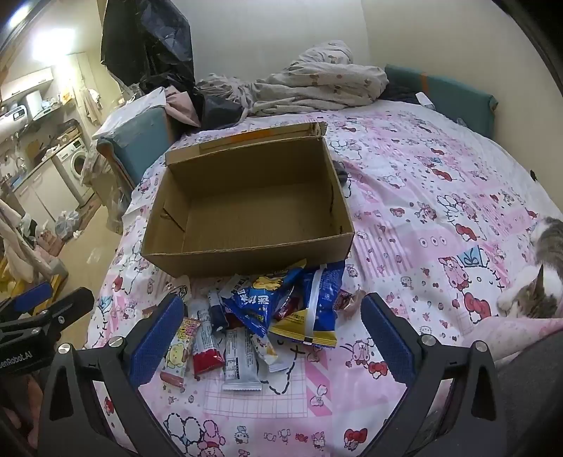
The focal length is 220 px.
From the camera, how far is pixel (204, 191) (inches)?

about 16.3 in

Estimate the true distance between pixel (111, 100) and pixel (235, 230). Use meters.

about 3.544 m

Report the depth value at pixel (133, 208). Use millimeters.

about 548 mm

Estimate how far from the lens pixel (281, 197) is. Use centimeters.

about 39.7 cm

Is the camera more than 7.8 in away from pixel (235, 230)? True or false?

true

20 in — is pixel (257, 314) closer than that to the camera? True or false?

true

